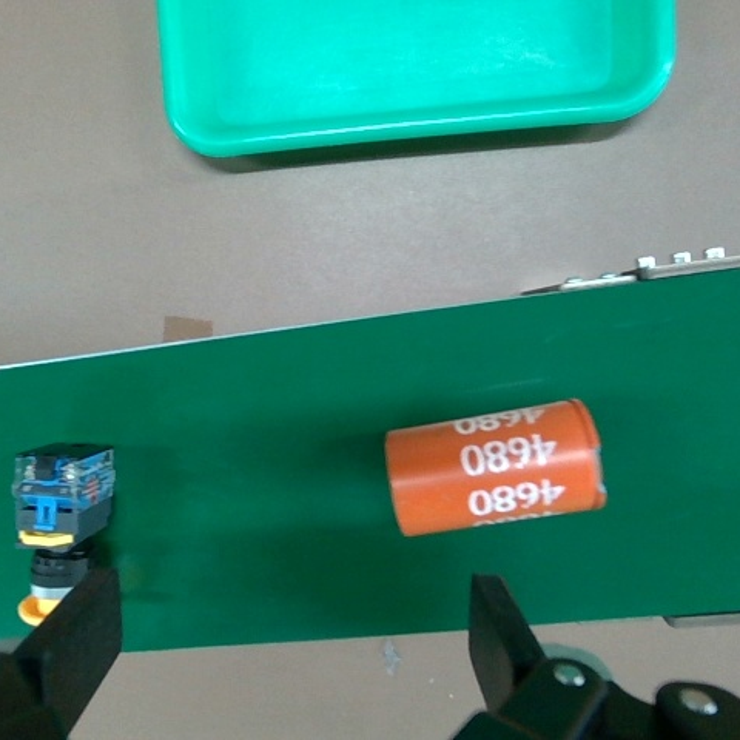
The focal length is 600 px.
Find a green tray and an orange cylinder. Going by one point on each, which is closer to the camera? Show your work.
Green tray: pixel (272, 76), depth ≈ 32.6 cm
Orange cylinder: pixel (523, 463), depth ≈ 22.2 cm
Comparison: 22.2 < 32.6
Answer: orange cylinder
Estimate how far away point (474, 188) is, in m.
0.321
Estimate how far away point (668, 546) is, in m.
0.260
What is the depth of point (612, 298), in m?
0.252
